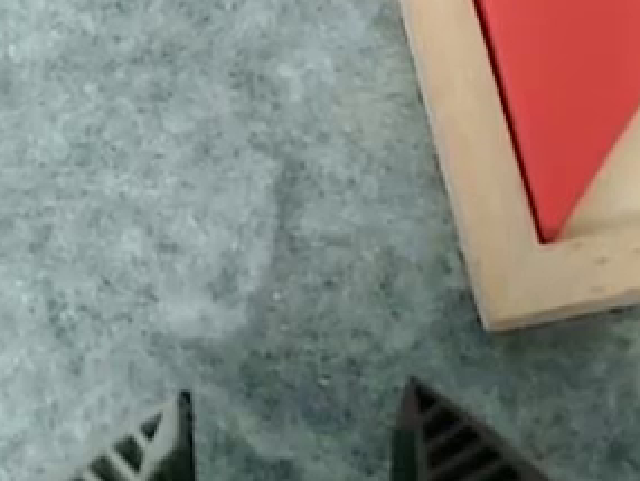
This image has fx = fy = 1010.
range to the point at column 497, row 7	13.8 cm
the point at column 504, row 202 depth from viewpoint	13.4 cm
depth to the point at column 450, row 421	11.5 cm
